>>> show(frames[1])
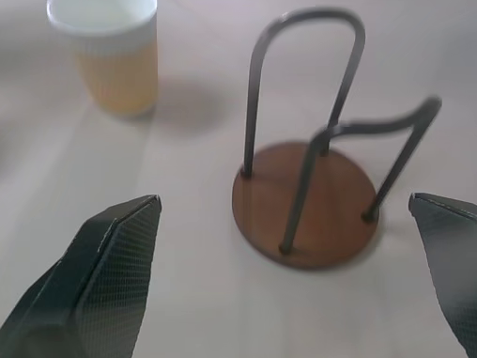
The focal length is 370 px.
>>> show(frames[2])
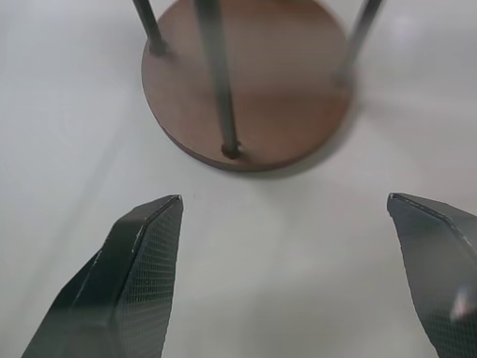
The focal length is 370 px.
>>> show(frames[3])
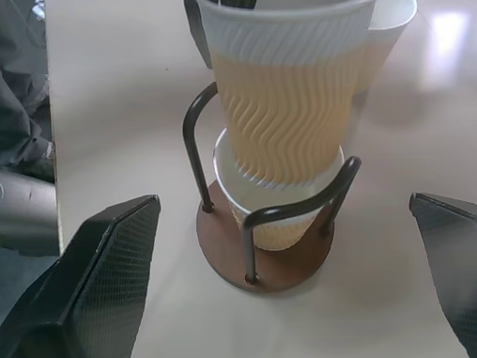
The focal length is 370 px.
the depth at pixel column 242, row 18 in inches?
4.7 in
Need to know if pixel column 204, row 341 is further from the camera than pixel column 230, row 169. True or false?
True
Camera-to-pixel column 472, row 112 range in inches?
13.0 in
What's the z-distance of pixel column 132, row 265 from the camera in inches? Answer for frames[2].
2.6 in
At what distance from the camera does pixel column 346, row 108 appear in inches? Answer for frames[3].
6.1 in
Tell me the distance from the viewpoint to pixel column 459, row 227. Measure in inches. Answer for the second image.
2.8 in
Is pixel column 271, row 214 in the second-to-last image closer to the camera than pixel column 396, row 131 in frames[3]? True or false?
True
